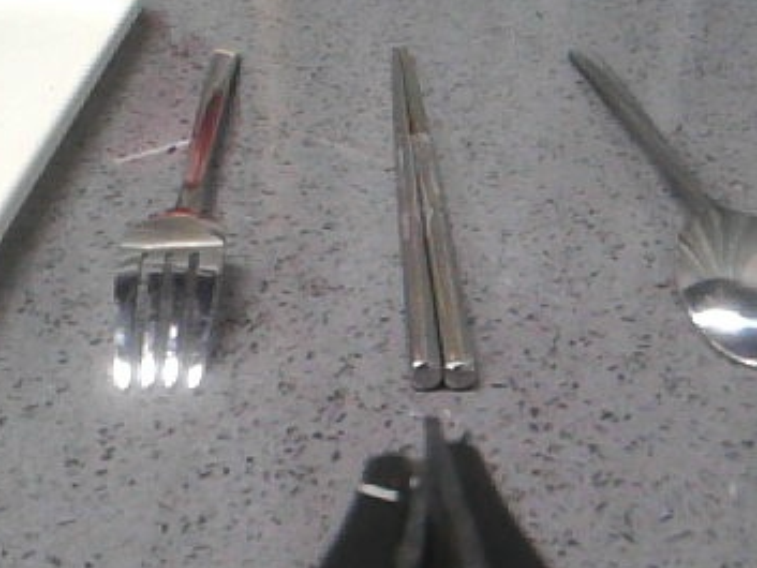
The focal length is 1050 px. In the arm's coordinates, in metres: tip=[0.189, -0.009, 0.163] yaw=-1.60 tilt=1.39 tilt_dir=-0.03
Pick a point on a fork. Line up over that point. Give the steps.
Fork: pixel (176, 256)
Going straight down, the gripper lands: below the image
Offset right in the image ≈ -0.059 m
Offset up in the image ≈ 0.124 m
Image right, in the arm's axes = (cos(yaw), sin(yaw)) = (cos(-1.60), sin(-1.60)) = (-0.029, -1.000)
Image up, in the arm's axes = (-sin(yaw), cos(yaw)) = (1.000, -0.029)
Move = offset right × image right + offset up × image up = -0.059 × (-0.029, -1.000) + 0.124 × (1.000, -0.029) = (0.126, 0.055) m
New position = tip + move = (0.189, -0.009) + (0.126, 0.055) = (0.315, 0.046) m
Distance to move = √(0.126² + 0.055²) = 0.137 m
Already lined up (within 0.02 m)? 0.137 ≥ 0.02, so no
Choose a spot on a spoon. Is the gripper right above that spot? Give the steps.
Spoon: pixel (728, 247)
Going straight down, the gripper lands: below the image
Offset right in the image ≈ 0.078 m
Offset up in the image ≈ 0.153 m
Image right, in the arm's axes = (cos(yaw), sin(yaw)) = (cos(-1.60), sin(-1.60)) = (-0.029, -1.000)
Image up, in the arm's axes = (-sin(yaw), cos(yaw)) = (1.000, -0.029)
Move = offset right × image right + offset up × image up = 0.078 × (-0.029, -1.000) + 0.153 × (1.000, -0.029) = (0.151, -0.082) m
New position = tip + move = (0.189, -0.009) + (0.151, -0.082) = (0.340, -0.091) m
Distance to move = √(0.151² + (-0.082)²) = 0.172 m
Lined up (within 0.02 m)? 0.172 ≥ 0.02, so no
